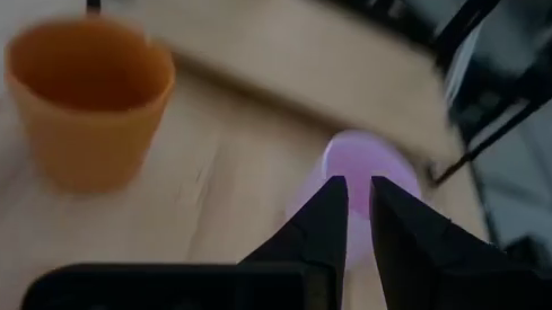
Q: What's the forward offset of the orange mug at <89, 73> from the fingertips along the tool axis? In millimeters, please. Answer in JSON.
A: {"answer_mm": 167}
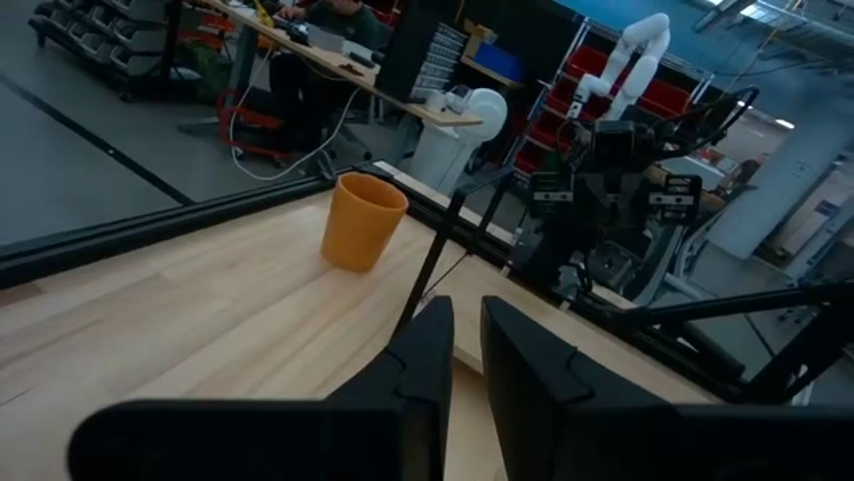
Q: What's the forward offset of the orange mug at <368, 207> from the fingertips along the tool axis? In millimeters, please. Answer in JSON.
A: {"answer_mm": 373}
